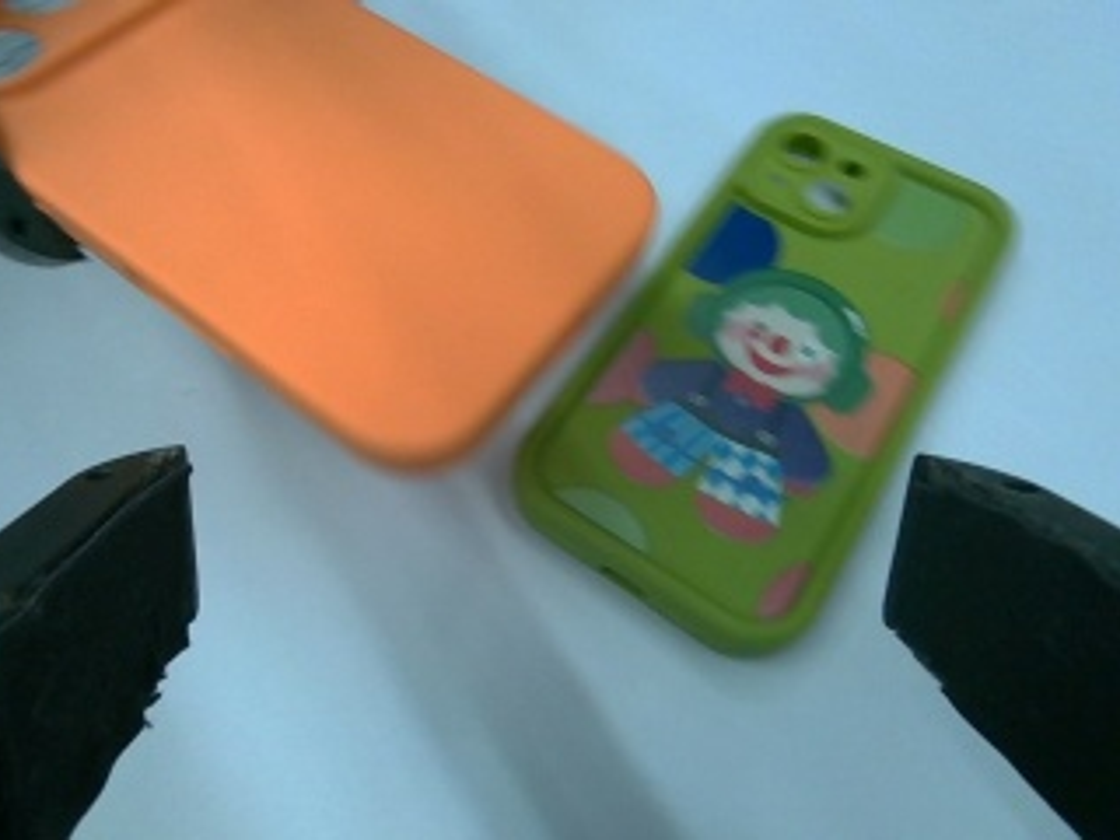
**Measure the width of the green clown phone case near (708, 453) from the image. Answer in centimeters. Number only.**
7

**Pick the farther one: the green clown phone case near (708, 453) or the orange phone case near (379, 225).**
green clown phone case

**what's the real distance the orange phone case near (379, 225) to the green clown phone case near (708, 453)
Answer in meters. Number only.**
0.10

